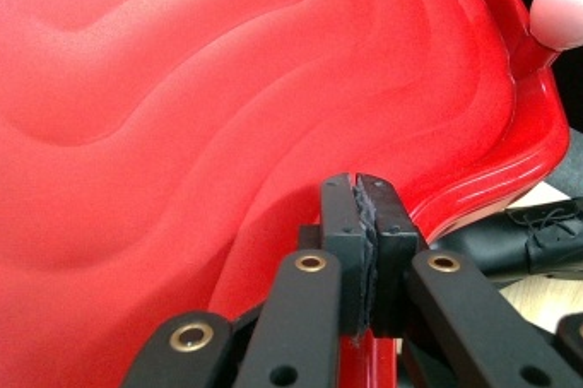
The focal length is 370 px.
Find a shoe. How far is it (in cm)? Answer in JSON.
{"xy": [568, 238], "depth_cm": 39.5}
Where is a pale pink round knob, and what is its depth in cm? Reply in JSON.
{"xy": [571, 17], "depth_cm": 14.1}
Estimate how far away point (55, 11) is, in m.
0.083
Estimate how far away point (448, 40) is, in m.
0.153
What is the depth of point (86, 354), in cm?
8.1
